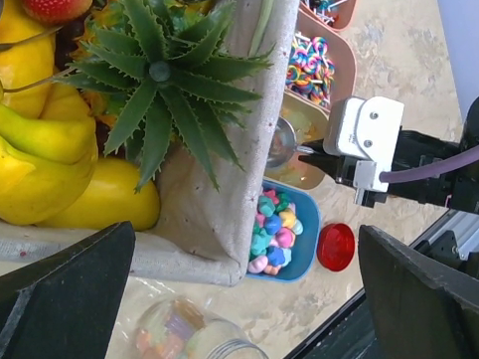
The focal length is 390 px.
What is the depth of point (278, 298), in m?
0.471
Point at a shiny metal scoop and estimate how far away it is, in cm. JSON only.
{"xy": [284, 146], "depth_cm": 41.0}
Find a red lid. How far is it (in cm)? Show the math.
Position in the image: (335, 249)
Endpoints: (336, 224), (336, 270)
Apparent size = 270 − 224 = 46 px
Real size ≈ 6.2 cm
Depth = focal length × real size / apparent size = 390 × 6.2 / 46 = 52.6 cm
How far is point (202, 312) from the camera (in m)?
0.388
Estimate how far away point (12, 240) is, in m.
0.157
